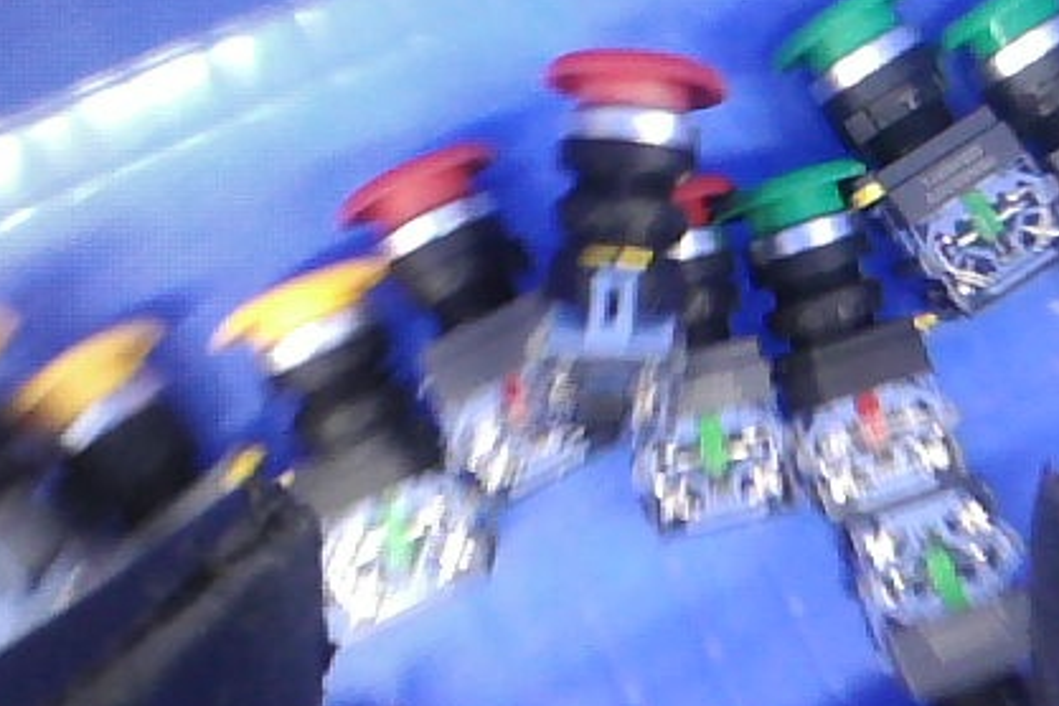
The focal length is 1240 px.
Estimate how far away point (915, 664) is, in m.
0.264
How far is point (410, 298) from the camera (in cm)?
27.6
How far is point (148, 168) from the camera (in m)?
0.297
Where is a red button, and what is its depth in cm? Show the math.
Pixel: (595, 77)
Opposite edges: (547, 72), (724, 86)
Size in the image = sqrt((724 - 547)^2 + (86 - 72)^2) = 178 px
Real size ≈ 3.6 cm
Distance from the camera = focal length * real size / size in the image = 1240 * 3.6 / 178 = 25.1 cm
